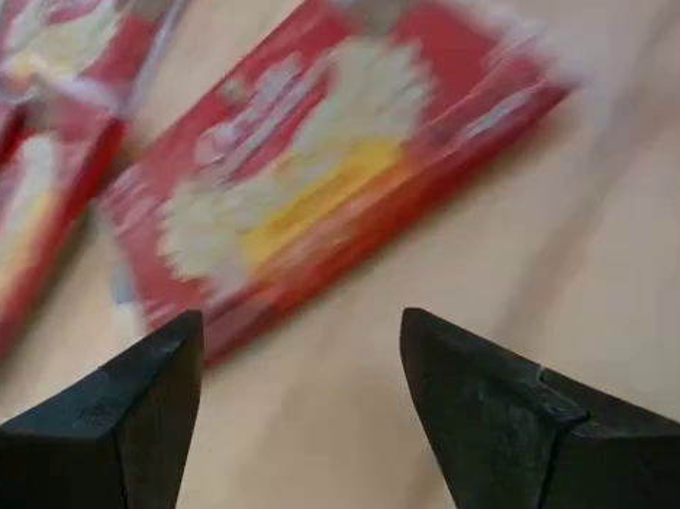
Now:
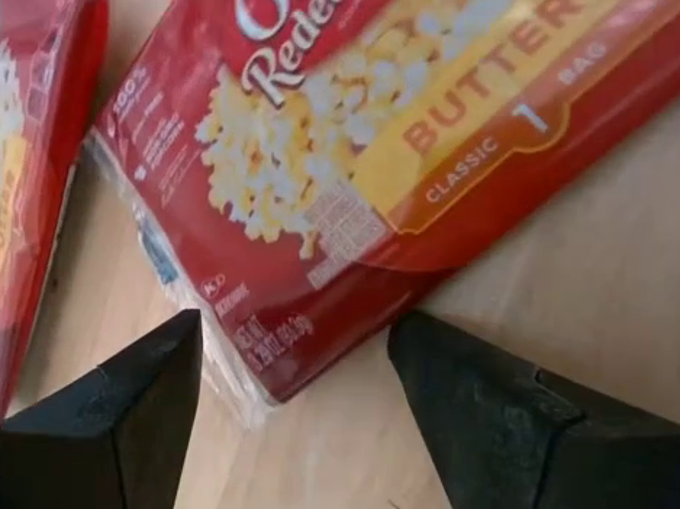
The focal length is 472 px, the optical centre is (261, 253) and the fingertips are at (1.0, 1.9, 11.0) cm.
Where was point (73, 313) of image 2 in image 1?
[48, 321]
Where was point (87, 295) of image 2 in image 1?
[68, 310]
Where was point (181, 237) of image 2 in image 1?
[138, 270]
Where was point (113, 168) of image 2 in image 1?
[102, 225]
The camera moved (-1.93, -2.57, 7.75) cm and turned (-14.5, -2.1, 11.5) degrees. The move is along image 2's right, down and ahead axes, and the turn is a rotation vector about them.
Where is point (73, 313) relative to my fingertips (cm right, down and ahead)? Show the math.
Same point in image 1: (48, 321)
Lens distortion: small
Corrected for the turn = (48, 321) rotated by (14.5, 2.1, -11.5) degrees = (77, 240)
Disparity in y = 240 - 313 = -73 px
Pixels from centre = 240 - 253 = -13 px
Depth = (focal length * move down - pixels from centre * move ahead) / disparity = (472 * (-2.57) - (-13) * 7.75) / (-73) = (-1213.04 - (-100.75)) / (-73) = -1112.29 / (-73) = 15.2 cm
Right of the camera = (x - centre x) * depth / focal length = (73 - 261) * 15.2 / 472 = -6.1 cm
Down from the camera = (y - centre y) * depth / focal length = (313 - 253) * 15.2 / 472 = 1.9 cm
From the fingertips = (right, down, depth) - fingertips = (-6.1, 1.9, 15.2) - (1.0, 1.9, 11.0) = (-7.1, 0.0, 4.2) cm
Is that point where the fingertips would close? no
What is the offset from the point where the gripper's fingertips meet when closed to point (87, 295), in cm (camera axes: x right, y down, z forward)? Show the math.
Same point in image 1: (68, 310)
Lens distortion: small
Corrected for the turn = (68, 310) rotated by (14.5, 2.1, -11.5) degrees = (92, 226)
Disparity in y = 226 - 295 = -69 px
Pixels from centre = 226 - 253 = -27 px
Depth = (focal length * move down - pixels from centre * move ahead) / disparity = (472 * (-2.57) - (-27) * 7.75) / (-69) = (-1213.04 - (-209.25)) / (-69) = -1003.79 / (-69) = 14.5 cm
Right of the camera = (x - centre x) * depth / focal length = (87 - 261) * 14.5 / 472 = -5.3 cm
Down from the camera = (y - centre y) * depth / focal length = (295 - 253) * 14.5 / 472 = 1.3 cm
From the fingertips = (right, down, depth) - fingertips = (-5.3, 1.3, 14.5) - (1.0, 1.9, 11.0) = (-6.3, -0.6, 3.5) cm
Is that point where the fingertips would close? no
